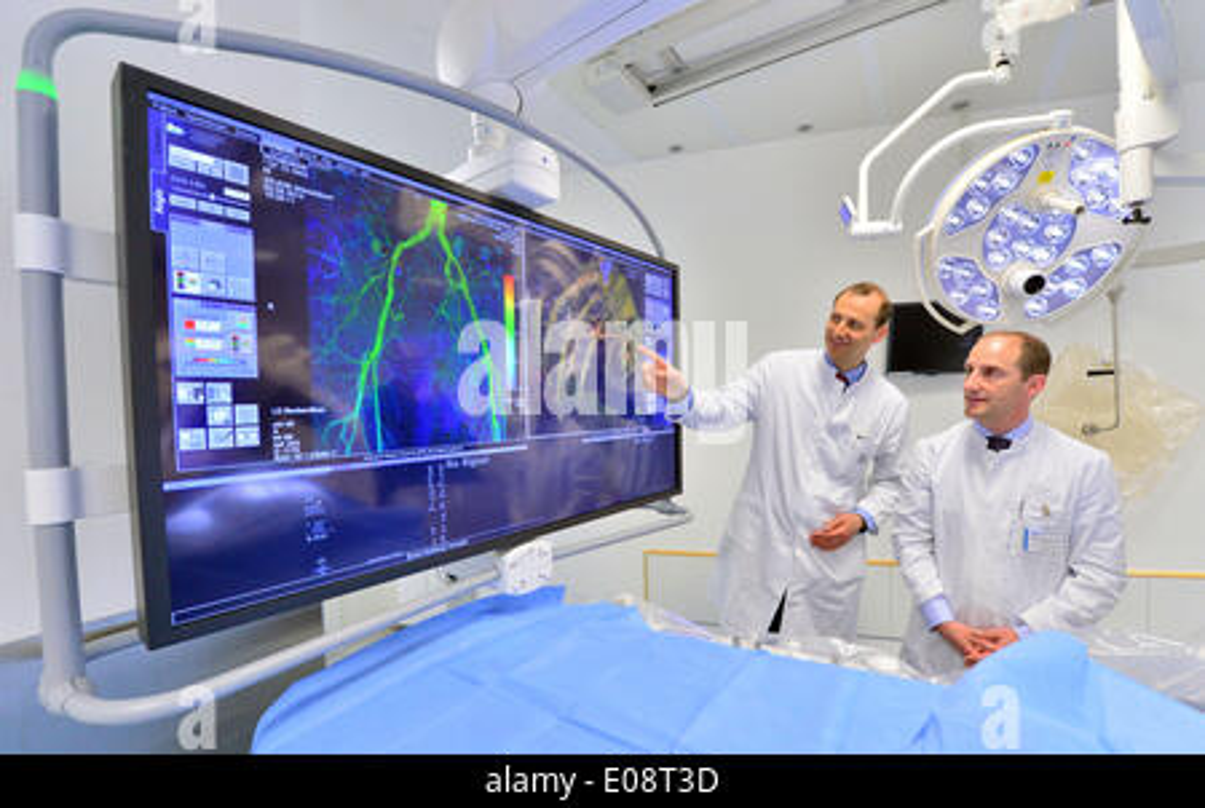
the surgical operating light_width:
0.54 meters
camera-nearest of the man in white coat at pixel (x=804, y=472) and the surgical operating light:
the surgical operating light
